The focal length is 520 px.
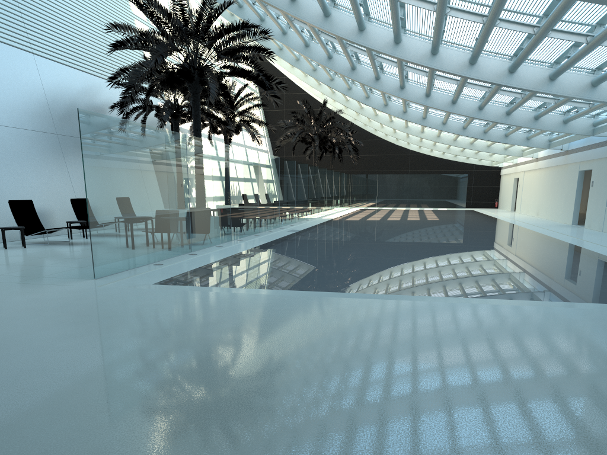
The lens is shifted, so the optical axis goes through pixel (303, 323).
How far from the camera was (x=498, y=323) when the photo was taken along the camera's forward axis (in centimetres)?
585

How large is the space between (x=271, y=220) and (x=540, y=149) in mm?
14807

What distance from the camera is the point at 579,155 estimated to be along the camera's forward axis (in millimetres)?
21713

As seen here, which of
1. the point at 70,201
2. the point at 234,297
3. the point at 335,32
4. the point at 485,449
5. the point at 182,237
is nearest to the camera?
the point at 485,449

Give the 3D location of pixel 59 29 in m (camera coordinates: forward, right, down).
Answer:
(18.31, -8.64, -10.41)

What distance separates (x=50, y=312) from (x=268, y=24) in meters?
16.8

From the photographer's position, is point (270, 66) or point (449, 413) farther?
point (270, 66)

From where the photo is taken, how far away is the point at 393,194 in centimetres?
4209

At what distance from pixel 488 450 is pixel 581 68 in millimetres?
12770

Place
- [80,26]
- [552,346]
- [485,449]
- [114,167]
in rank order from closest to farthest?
[485,449] < [552,346] < [114,167] < [80,26]

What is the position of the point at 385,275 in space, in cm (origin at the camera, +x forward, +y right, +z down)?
(932, 147, -86)

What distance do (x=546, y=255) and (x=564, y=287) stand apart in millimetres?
4392

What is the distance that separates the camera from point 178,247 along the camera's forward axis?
11.5 meters

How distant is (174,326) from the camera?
568 cm

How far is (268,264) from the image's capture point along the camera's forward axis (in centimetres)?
1066

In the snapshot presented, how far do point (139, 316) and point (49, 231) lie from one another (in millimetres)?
9806

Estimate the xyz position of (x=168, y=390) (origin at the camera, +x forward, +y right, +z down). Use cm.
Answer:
(386, -101, 50)

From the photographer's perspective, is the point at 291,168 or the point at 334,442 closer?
the point at 334,442

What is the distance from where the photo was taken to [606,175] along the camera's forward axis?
1859 cm

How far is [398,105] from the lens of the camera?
79.9 feet

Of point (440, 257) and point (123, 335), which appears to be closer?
point (123, 335)

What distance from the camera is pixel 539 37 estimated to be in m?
9.63

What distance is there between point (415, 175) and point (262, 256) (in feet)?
107
